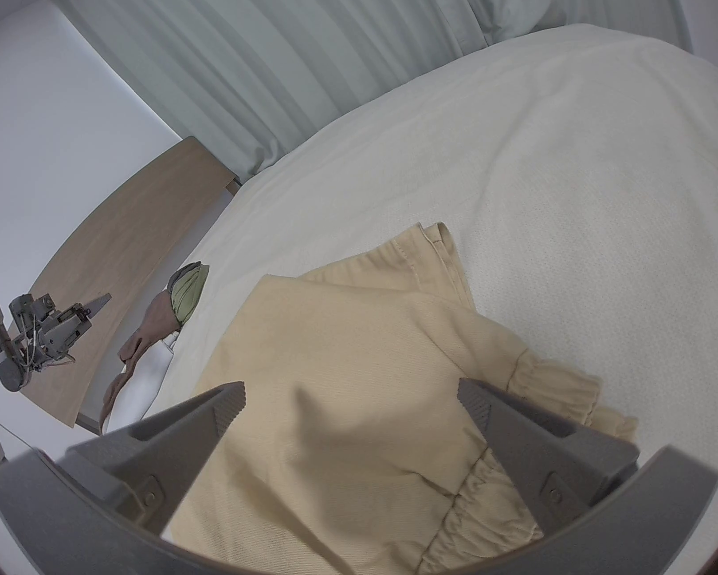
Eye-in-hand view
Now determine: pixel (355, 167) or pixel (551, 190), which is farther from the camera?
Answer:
pixel (355, 167)
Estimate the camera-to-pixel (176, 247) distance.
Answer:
about 89.5 cm
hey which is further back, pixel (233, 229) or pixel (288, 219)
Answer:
pixel (233, 229)
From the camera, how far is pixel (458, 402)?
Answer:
about 9.9 cm
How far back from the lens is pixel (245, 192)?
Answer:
about 97.7 cm
